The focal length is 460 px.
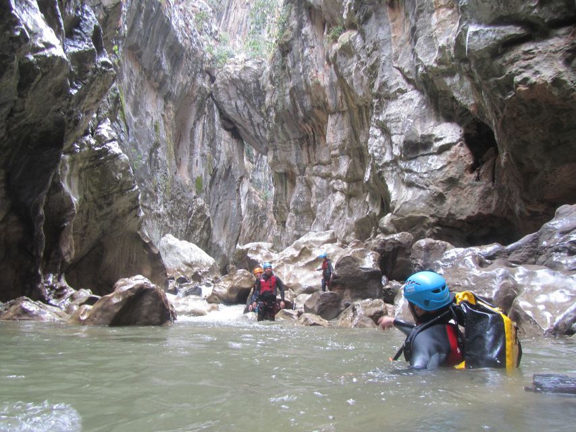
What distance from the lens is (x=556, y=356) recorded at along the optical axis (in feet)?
14.0

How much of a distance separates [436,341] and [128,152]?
17.6m

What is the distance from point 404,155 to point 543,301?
866 cm

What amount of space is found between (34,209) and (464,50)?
9304 mm

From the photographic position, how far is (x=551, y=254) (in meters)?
7.40

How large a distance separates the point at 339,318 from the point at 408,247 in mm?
4184

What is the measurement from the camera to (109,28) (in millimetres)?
12422

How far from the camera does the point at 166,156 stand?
2623cm

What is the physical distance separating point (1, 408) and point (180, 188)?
2726 cm

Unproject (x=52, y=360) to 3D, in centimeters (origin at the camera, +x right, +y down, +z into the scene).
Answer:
(-189, 116, 372)

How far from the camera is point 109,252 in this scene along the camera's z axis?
1227 centimetres

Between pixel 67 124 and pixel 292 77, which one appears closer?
pixel 67 124

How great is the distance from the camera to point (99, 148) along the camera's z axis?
10.4 metres

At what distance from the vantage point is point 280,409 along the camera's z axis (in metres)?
2.30

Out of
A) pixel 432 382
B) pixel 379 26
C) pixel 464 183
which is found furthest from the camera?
pixel 379 26

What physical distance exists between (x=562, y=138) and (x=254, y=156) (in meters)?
42.5

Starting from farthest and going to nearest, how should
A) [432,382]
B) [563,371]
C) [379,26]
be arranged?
[379,26]
[563,371]
[432,382]

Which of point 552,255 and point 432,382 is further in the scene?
point 552,255

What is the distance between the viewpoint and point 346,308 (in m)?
9.33

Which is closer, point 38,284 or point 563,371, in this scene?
point 563,371

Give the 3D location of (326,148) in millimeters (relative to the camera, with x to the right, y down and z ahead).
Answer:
(1956, -3415, 23609)

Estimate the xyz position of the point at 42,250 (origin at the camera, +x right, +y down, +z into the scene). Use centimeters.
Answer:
(-459, 64, 870)

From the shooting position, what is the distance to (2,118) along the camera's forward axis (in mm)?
6512
